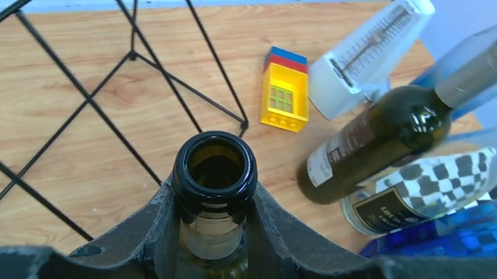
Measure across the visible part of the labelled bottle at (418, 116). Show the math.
True size ≈ 6.6 cm
Edges: (400, 87), (436, 145)
Size in pixels = sqrt((436 - 400)^2 + (145 - 87)^2) = 68 px
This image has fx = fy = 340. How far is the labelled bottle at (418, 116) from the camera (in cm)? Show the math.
Distance = focal length * true size / size in pixels = 340 * 6.6 / 68 = 33.0 cm
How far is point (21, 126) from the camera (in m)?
0.40
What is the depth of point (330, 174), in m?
0.41
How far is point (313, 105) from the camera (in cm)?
56.4
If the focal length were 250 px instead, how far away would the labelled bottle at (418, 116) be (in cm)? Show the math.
Distance = focal length * true size / size in pixels = 250 * 6.6 / 68 = 24.3 cm
